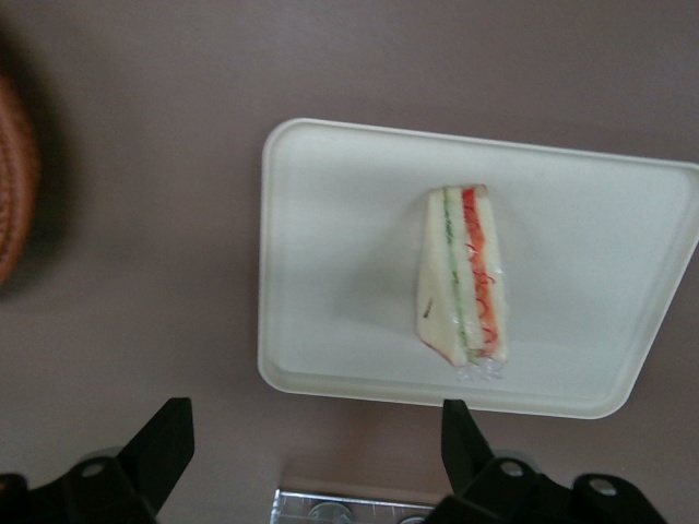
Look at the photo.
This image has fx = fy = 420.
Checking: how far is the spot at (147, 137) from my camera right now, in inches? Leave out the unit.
13.6
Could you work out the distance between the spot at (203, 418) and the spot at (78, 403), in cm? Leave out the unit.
13.6
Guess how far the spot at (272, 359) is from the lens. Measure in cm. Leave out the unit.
42.6
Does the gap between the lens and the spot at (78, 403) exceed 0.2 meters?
yes
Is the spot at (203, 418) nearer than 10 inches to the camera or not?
no
